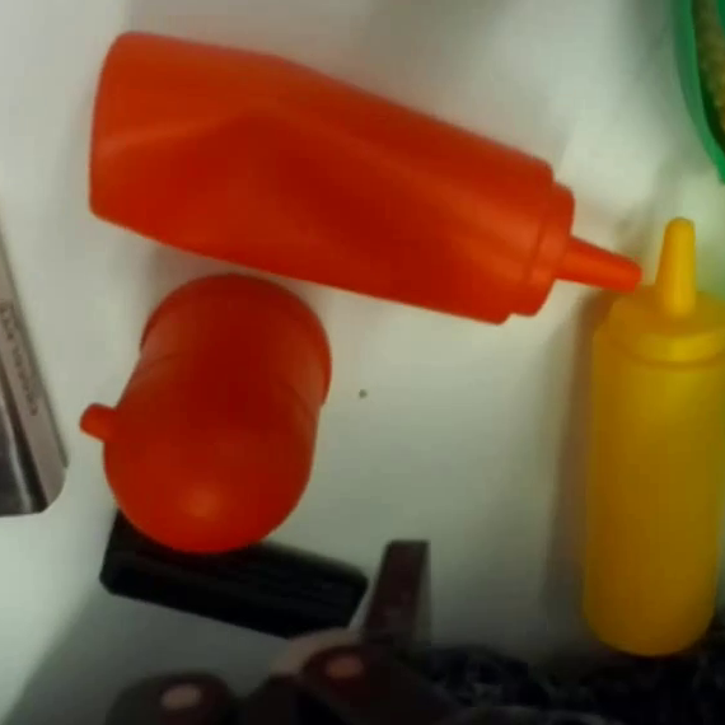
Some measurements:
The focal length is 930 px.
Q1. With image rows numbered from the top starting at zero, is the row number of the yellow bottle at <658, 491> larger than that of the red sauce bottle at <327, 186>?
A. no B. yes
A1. B

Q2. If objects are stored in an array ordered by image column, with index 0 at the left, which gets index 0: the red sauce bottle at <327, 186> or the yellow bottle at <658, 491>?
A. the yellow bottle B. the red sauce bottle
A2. B

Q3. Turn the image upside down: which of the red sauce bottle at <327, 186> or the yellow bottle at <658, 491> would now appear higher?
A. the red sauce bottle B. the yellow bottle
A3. B

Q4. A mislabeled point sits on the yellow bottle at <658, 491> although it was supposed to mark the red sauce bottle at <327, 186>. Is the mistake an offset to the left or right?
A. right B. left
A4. A

